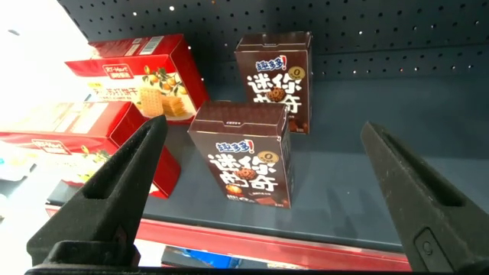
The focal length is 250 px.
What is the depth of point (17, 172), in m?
1.75
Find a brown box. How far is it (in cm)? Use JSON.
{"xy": [238, 131], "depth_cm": 22.4}
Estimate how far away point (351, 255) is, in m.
0.29
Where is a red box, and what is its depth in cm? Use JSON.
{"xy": [140, 71], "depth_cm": 37.0}
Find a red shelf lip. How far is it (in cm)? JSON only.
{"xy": [313, 255], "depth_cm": 30.0}
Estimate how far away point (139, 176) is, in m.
0.10
